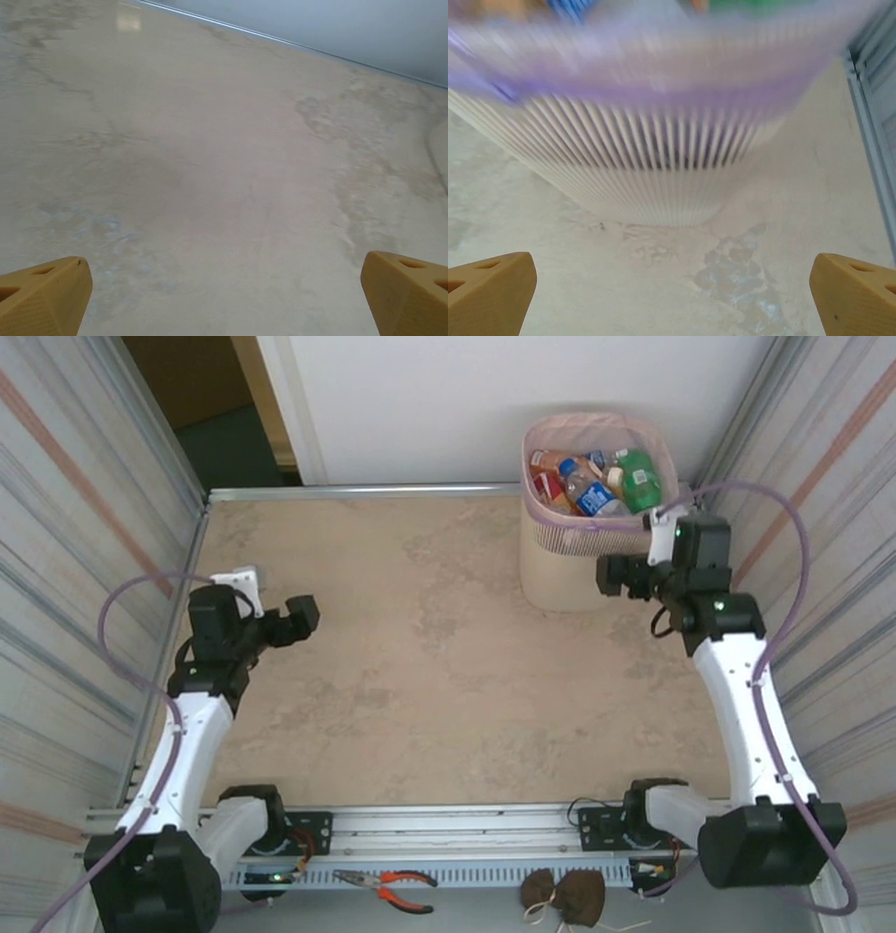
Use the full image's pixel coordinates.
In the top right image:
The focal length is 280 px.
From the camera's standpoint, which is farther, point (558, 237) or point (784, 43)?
point (558, 237)

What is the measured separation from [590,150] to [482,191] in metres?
0.33

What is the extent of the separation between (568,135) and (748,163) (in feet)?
0.39

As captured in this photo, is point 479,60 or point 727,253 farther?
point 727,253

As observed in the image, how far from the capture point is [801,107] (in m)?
0.43

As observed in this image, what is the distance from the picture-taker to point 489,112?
0.410 feet

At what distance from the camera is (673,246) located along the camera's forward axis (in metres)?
0.34

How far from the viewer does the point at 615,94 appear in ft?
0.35

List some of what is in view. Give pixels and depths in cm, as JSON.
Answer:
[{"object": "ribbed bin wall", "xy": [652, 154], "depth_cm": 15.6}]

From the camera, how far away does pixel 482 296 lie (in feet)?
0.23

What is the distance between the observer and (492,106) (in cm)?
11.8

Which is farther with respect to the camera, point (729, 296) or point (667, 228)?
point (667, 228)

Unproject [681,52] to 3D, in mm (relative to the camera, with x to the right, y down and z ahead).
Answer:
(4, -36, 86)

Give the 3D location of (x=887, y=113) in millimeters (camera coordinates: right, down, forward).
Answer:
(359, -87, 452)

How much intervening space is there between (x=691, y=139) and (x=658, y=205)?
12.8cm

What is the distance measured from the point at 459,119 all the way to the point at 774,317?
54.0cm

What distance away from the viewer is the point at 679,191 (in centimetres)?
21.8

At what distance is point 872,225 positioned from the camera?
349 millimetres
